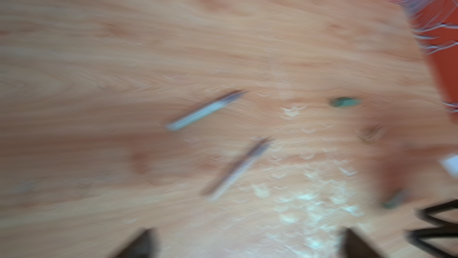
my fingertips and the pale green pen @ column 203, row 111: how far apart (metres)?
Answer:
0.204
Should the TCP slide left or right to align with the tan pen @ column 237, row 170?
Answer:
left
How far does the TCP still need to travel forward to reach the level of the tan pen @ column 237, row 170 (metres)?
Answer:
0.153
